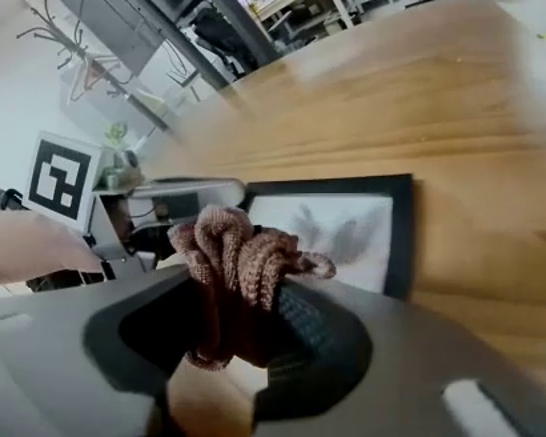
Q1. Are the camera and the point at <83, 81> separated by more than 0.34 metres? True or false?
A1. true

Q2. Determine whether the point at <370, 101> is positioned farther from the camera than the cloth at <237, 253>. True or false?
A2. true

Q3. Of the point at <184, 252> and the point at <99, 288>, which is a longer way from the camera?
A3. I'd go with the point at <184, 252>.

